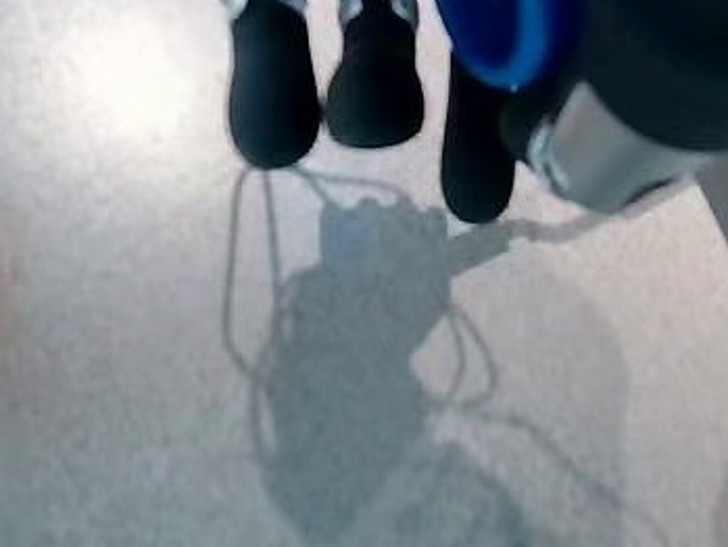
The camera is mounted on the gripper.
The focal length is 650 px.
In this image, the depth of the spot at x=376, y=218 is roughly 40.6 centimetres.
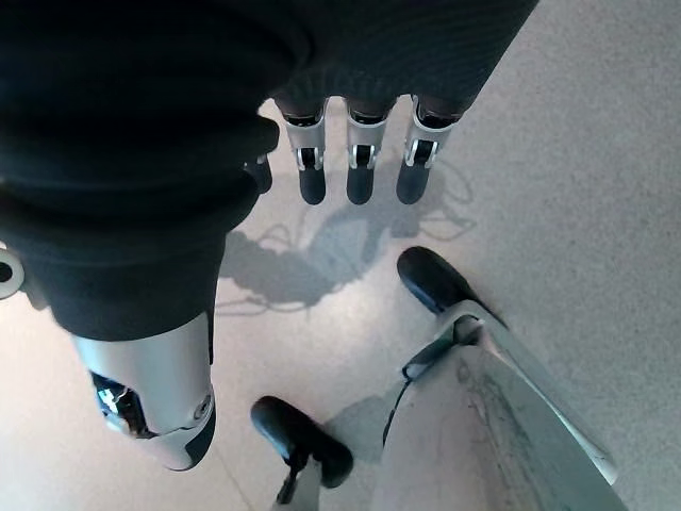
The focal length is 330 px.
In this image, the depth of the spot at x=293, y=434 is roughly 54.8 centimetres.
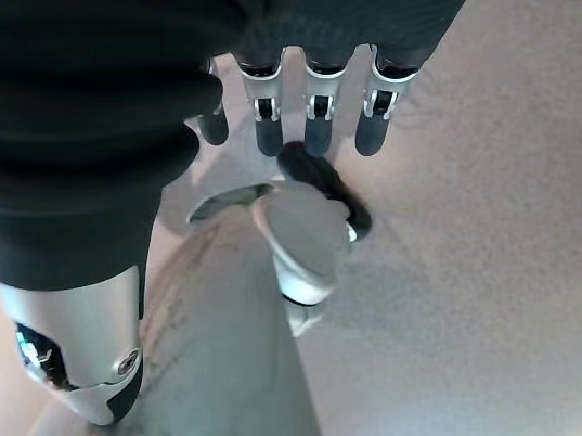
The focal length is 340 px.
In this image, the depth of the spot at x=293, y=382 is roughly 13.0 centimetres.
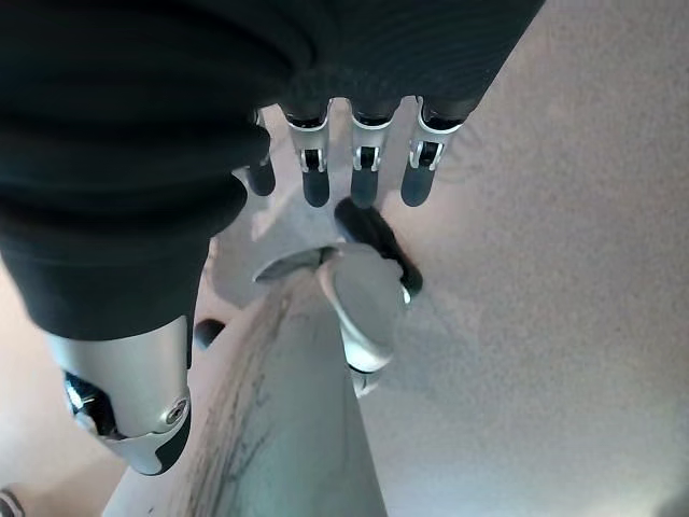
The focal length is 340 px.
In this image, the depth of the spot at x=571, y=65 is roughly 47.9 centimetres.
